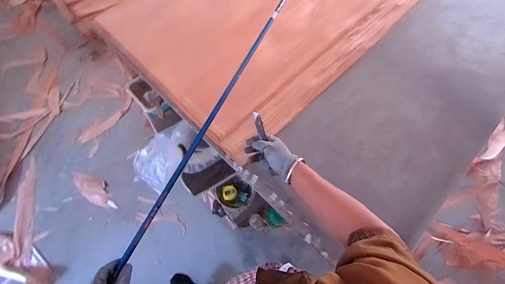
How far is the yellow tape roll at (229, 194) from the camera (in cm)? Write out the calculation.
Edge pixels: (229, 184), (229, 201)
Physical span ~ 7.1 cm
Span in pixels = 201 - 184 = 17 px
Focal length ~ 230 px
Depth = focal length * physical span / span in pixels = 230 * 7.1 / 17 = 96.1 cm
